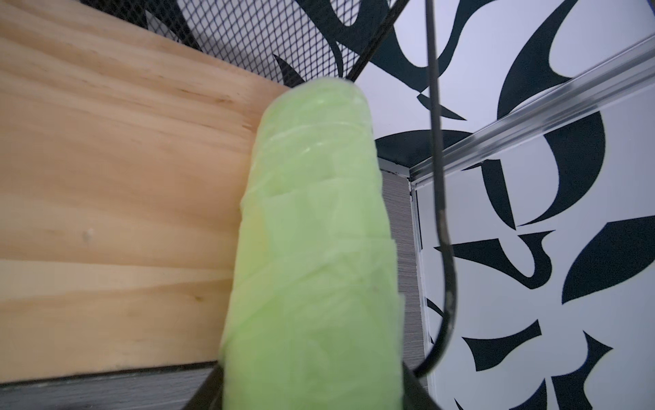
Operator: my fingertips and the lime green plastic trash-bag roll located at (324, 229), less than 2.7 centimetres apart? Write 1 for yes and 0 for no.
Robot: 0
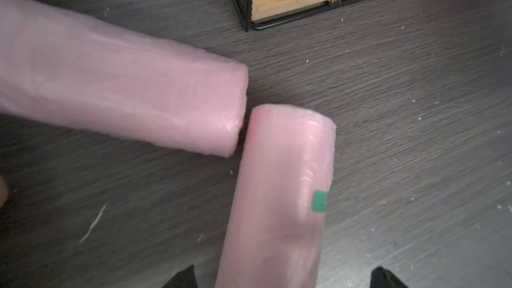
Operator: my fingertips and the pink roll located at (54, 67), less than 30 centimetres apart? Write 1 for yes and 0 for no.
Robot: 1
